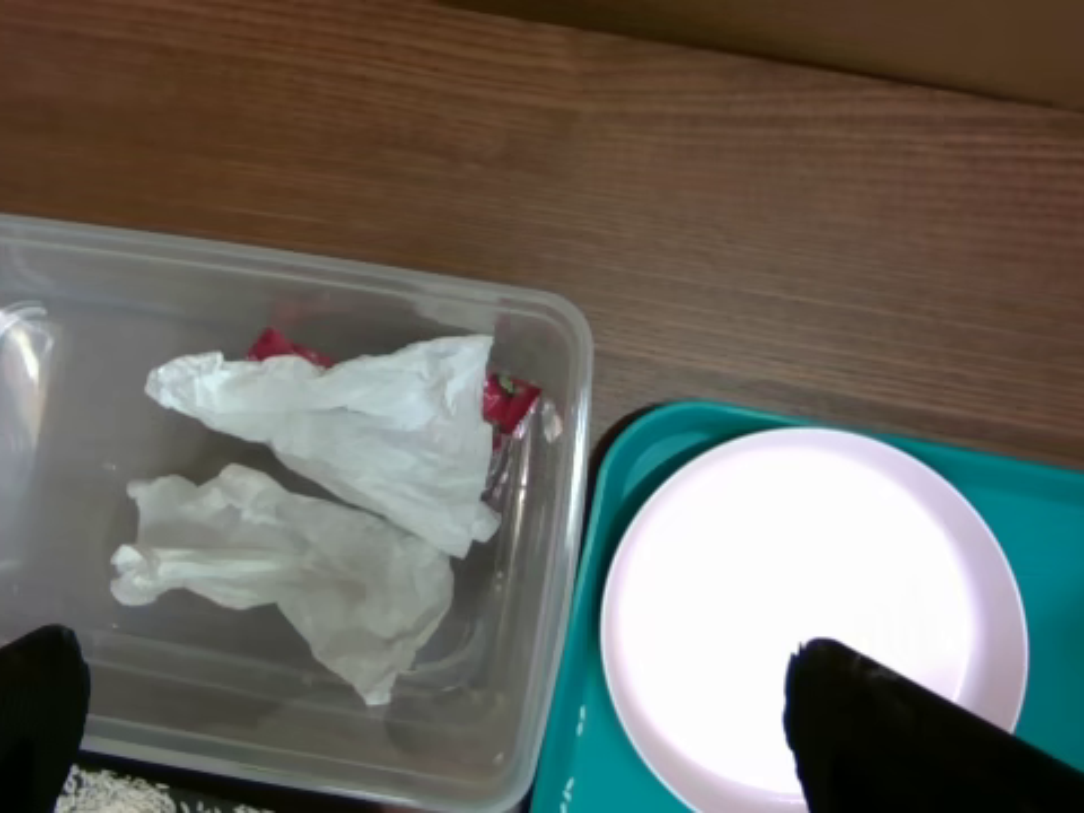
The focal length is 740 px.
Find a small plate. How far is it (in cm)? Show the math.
Pixel: (807, 540)
Edge pixels: (611, 685), (992, 538)
Span in pixels = √((992 − 611)² + (685 − 538)²) = 408 px
Real span ≈ 18.4 cm
Depth = focal length × real span ÷ span in pixels = 740 × 18.4 ÷ 408 = 33.4 cm
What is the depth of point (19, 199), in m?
0.391
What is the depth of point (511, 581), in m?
0.356
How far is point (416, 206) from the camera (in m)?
0.377
